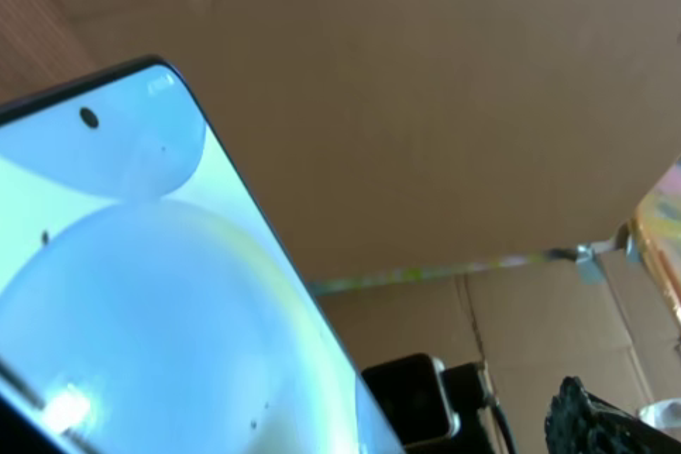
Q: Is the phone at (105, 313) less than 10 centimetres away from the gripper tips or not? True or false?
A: True
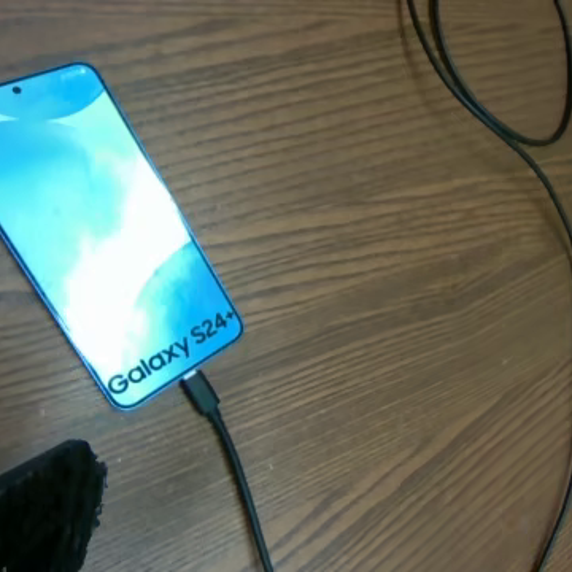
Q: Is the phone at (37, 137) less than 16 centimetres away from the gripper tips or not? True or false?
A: False
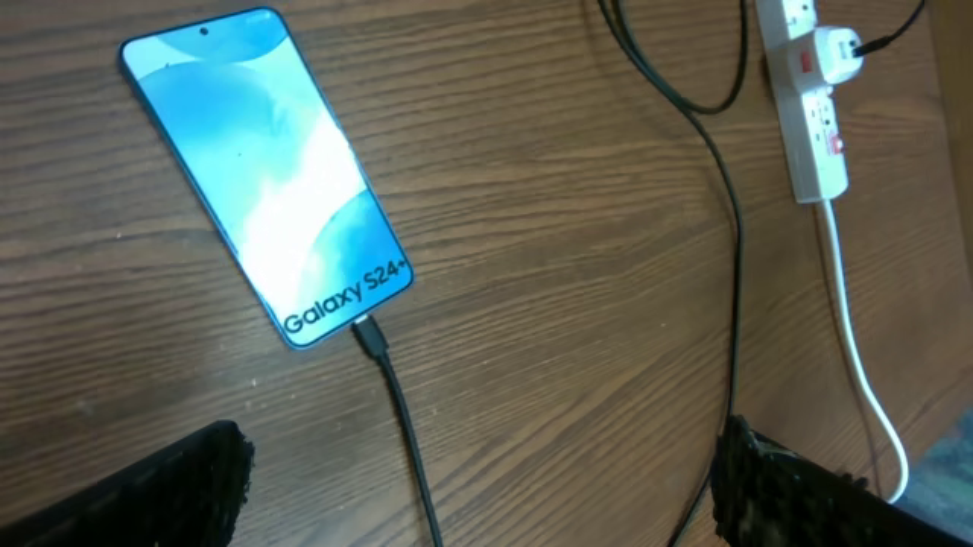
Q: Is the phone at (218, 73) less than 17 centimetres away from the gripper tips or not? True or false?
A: False
